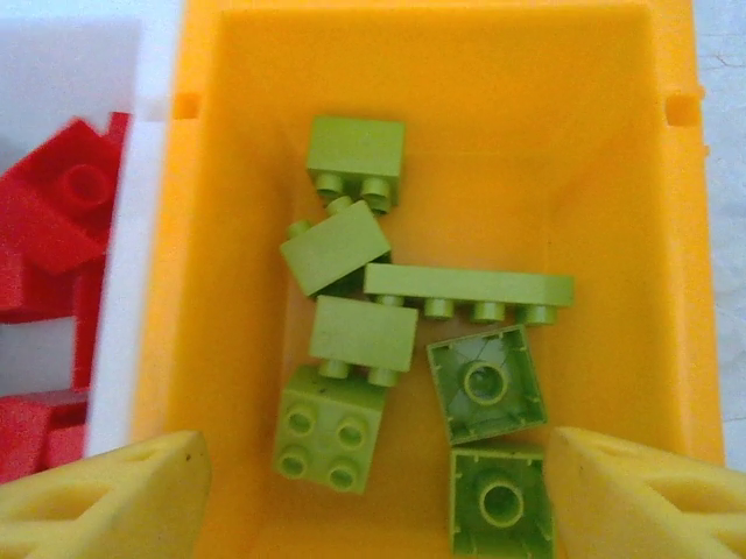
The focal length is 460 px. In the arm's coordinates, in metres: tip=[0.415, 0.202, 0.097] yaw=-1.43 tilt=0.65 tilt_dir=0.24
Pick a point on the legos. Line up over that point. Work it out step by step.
Legos: pixel (466, 285)
Spot straight below the gripper: (386, 425)
Offset right in the picture ~ 0.025 m
Offset up in the picture ~ 0.042 m
Picture right, in the arm's axes = (cos(yaw), sin(yaw)) = (cos(-1.43), sin(-1.43)) = (0.140, -0.990)
Picture up, in the arm's axes = (-sin(yaw), cos(yaw)) = (0.990, 0.140)
Move = offset right * picture right + offset up * picture up = 0.025 * (0.140, -0.990) + 0.042 * (0.990, 0.140) = (0.045, -0.019) m
Target = tip + move = (0.415, 0.202) + (0.045, -0.019) = (0.460, 0.183) m
Length of the move = sqrt(0.045**2 + (-0.019)**2) = 0.049 m
Lined up before the move (within 0.02 m)? 0.049 >= 0.02, so no
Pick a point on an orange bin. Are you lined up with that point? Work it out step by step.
Orange bin: pixel (612, 140)
Spot straight below the gripper: (386, 425)
Offset right in the picture ~ 0.062 m
Offset up in the picture ~ 0.075 m
Picture right, in the arm's axes = (cos(yaw), sin(yaw)) = (cos(-1.43), sin(-1.43)) = (0.140, -0.990)
Picture up, in the arm's axes = (-sin(yaw), cos(yaw)) = (0.990, 0.140)
Move = offset right * picture right + offset up * picture up = 0.062 * (0.140, -0.990) + 0.075 * (0.990, 0.140) = (0.083, -0.051) m
Target = tip + move = (0.415, 0.202) + (0.083, -0.051) = (0.498, 0.151) m
Length of the move = sqrt(0.083**2 + (-0.051)**2) = 0.097 m
Lined up (within 0.02 m)? 0.097 >= 0.02, so no
